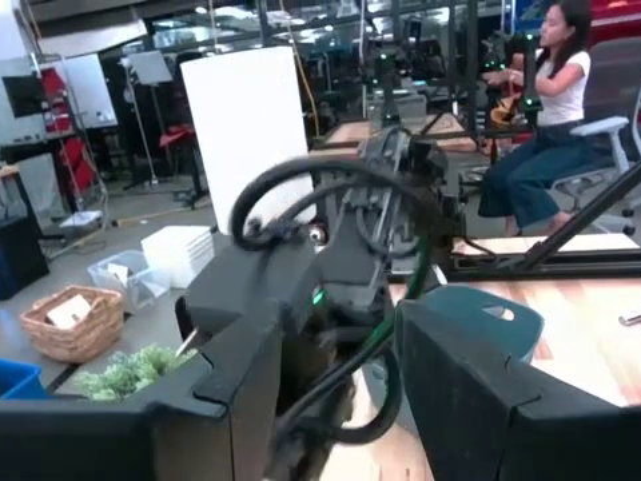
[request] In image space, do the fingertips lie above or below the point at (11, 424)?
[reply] above
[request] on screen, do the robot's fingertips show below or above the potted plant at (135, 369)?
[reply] above
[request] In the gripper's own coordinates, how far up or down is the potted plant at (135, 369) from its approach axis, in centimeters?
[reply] down: 19.6 cm
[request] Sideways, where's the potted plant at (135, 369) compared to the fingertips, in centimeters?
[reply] left: 16.9 cm
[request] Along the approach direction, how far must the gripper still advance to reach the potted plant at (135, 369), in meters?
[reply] 0.247 m
